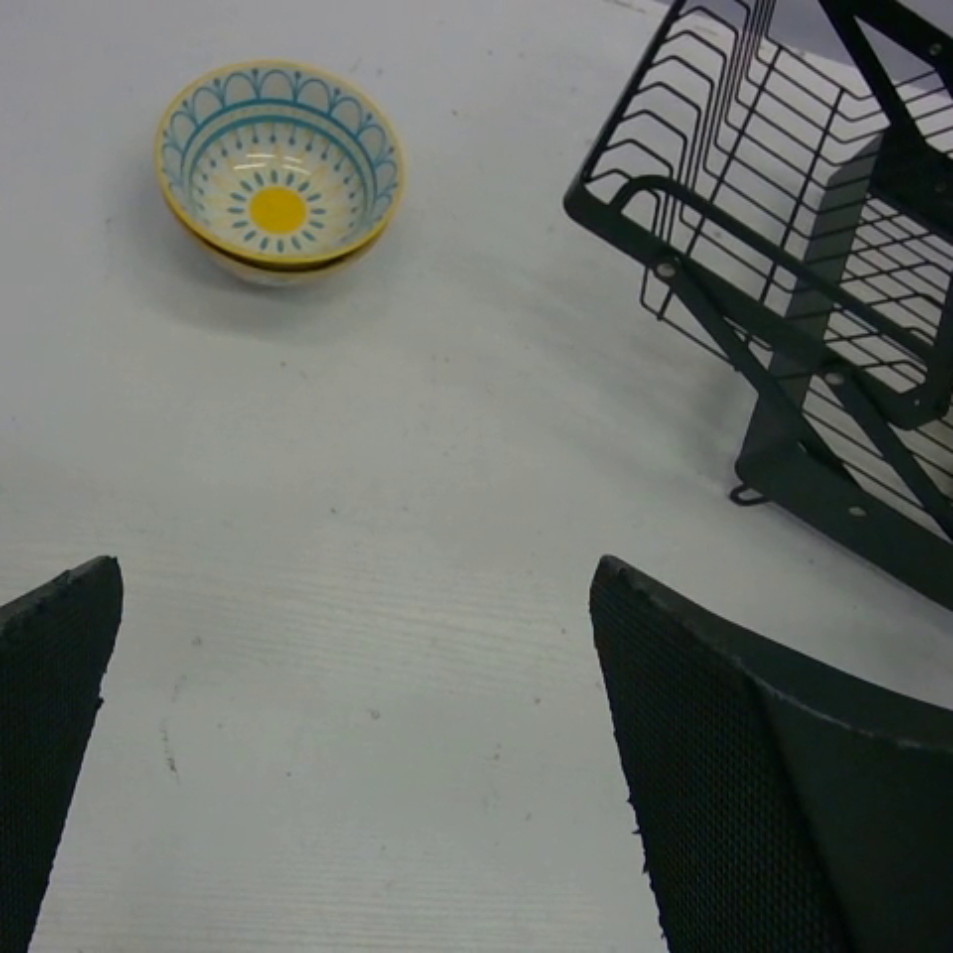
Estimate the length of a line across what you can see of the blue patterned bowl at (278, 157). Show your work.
Physical span ≈ 12.2 cm
Opposite edges: (157, 164), (402, 164)
Span in the image = 402 - 157 = 245 px
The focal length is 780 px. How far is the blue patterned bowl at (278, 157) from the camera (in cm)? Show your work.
Depth = focal length * physical span / span in the image = 780 * 12.2 / 245 = 38.8 cm
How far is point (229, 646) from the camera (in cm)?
36.9
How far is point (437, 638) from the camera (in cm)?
39.6
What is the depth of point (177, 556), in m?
0.375
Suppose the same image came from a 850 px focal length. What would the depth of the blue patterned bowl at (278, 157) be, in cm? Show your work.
Depth = focal length * physical span / span in the image = 850 * 12.2 / 245 = 42.3 cm
